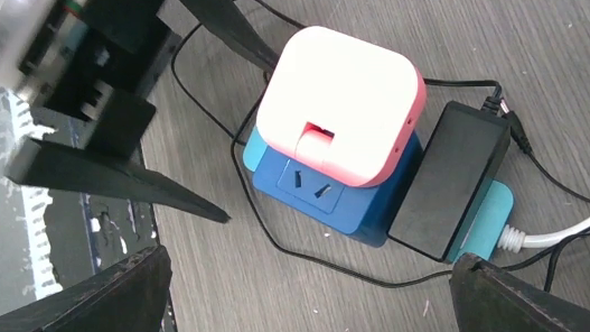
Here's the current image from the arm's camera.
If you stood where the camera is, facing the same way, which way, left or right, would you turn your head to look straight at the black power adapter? right
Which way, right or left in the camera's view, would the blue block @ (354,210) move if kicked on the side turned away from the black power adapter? right
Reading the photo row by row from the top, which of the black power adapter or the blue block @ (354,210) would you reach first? the black power adapter
